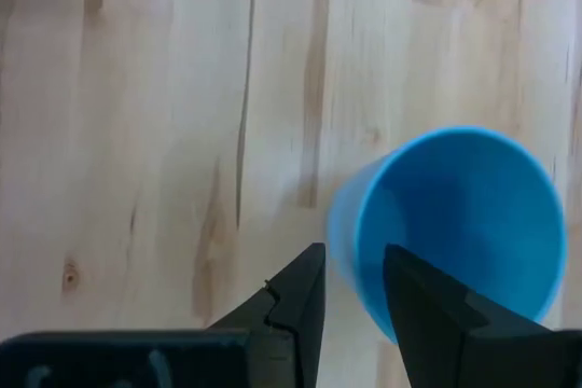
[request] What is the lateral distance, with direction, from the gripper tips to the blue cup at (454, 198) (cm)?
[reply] right by 5.0 cm
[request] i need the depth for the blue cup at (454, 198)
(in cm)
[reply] 16.3 cm
